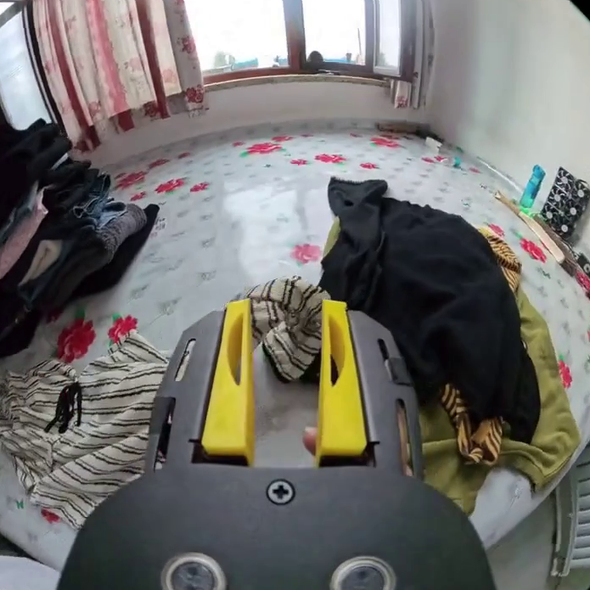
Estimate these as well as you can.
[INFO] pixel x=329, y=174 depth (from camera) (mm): 884
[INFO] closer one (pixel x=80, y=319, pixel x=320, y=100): pixel x=80, y=319
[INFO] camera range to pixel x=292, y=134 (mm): 1252
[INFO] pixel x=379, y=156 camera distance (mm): 1051
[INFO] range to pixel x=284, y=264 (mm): 559
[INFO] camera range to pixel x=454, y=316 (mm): 368
